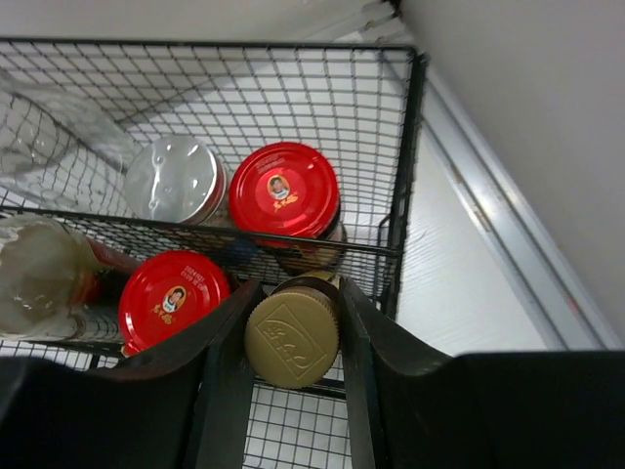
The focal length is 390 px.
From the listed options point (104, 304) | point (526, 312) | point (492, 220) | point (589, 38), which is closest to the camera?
point (104, 304)

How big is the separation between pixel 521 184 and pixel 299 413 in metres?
0.318

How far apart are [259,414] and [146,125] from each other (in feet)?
1.179

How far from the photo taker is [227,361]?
91 millimetres

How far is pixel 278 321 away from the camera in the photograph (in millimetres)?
109

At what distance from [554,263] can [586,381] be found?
0.399m

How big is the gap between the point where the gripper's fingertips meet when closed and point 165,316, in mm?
102

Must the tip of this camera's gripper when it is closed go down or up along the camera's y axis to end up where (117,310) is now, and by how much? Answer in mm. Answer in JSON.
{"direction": "down", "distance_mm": 25}

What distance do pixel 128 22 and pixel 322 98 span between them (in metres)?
0.219

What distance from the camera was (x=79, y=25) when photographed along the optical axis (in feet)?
1.241

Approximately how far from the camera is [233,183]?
22.8 cm

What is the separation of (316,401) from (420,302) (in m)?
0.133

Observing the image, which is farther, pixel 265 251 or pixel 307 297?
pixel 265 251

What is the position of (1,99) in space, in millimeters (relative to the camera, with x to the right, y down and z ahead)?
(-186, -82, 226)

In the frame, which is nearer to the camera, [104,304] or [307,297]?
[307,297]

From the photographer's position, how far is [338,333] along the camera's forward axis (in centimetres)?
11.3

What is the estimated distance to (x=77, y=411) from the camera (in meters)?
0.040

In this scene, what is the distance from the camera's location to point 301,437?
0.340 meters

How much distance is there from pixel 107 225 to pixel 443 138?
35.4 cm

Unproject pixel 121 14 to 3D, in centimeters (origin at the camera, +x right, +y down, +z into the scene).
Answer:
(-19.5, -22.5, 38.5)

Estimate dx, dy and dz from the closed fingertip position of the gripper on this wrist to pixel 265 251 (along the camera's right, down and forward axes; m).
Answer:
(-0.025, -0.010, 0.088)

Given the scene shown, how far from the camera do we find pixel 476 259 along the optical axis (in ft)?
1.240

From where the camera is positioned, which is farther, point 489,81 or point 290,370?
point 489,81

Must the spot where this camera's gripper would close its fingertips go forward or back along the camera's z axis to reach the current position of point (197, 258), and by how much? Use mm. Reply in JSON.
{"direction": "forward", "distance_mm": 70}

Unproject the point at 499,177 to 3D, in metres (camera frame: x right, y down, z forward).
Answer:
(0.197, -0.064, 0.409)

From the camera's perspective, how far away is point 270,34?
0.481 metres

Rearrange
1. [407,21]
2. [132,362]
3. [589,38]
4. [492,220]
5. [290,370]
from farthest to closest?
[407,21]
[492,220]
[589,38]
[290,370]
[132,362]
